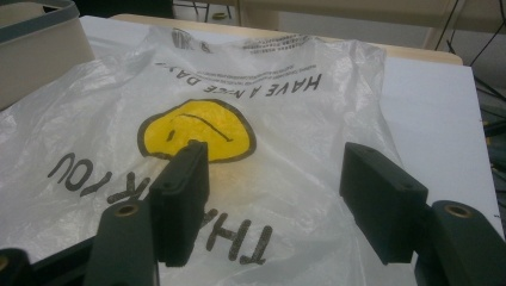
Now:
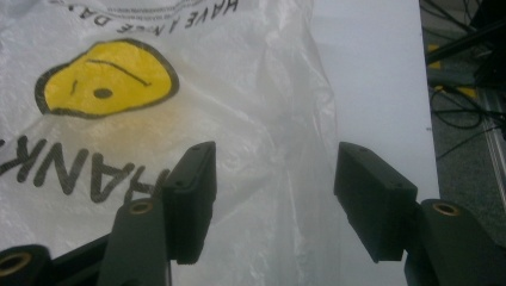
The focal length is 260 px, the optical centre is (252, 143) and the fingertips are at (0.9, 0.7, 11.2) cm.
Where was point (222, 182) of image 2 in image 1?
[298, 241]
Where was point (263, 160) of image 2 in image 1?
[333, 224]
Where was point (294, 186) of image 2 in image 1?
[362, 254]
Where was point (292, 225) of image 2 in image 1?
out of view
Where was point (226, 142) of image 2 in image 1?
[300, 202]
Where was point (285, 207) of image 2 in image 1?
[356, 275]
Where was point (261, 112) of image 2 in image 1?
[332, 179]
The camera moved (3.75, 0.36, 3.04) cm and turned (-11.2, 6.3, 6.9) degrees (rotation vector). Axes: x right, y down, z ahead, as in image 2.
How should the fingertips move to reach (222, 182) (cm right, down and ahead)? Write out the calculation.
Match in image 1: (298, 241)
Lens distortion: small
With the camera's turn undone = (298, 241) rotated by (11.2, -6.3, -6.9) degrees = (275, 181)
Disparity in x = 275 - 222 = 53 px
Pixels from centre = 275 - 252 = 23 px
Depth = (focal length × move right - pixels from centre × move ahead) / disparity = (260 × 3.75 - 23 × 3.04) / 53 = (975 - 69.92) / 53 = 905.08 / 53 = 17.1 cm
Right of the camera = (x - centre x) × depth / focal length = (222 - 252) × 17.1 / 260 = -2.0 cm
Down from the camera = (y - centre y) × depth / focal length = (182 - 143) × 17.1 / 260 = 2.6 cm
From the fingertips = (right, down, depth) - fingertips = (-2.0, 2.6, 17.1) - (0.9, 0.7, 11.2) = (-2.9, 1.9, 5.9) cm
Is that point where the fingertips would close? no
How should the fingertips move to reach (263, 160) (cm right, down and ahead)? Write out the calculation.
Match in image 1: (333, 224)
Lens distortion: small
With the camera's turn undone = (333, 224) rotated by (11.2, -6.3, -6.9) degrees = (306, 162)
Disparity in x = 306 - 263 = 43 px
Pixels from centre = 306 - 252 = 54 px
Depth = (focal length × move right - pixels from centre × move ahead) / disparity = (260 × 3.75 - 54 × 3.04) / 43 = (975 - 164.16) / 43 = 810.84 / 43 = 18.9 cm
Right of the camera = (x - centre x) × depth / focal length = (263 - 252) × 18.9 / 260 = 0.8 cm
Down from the camera = (y - centre y) × depth / focal length = (160 - 143) × 18.9 / 260 = 1.2 cm
From the fingertips = (right, down, depth) - fingertips = (0.8, 1.2, 18.9) - (0.9, 0.7, 11.2) = (-0.1, 0.5, 7.7) cm
Is that point where the fingertips would close? no
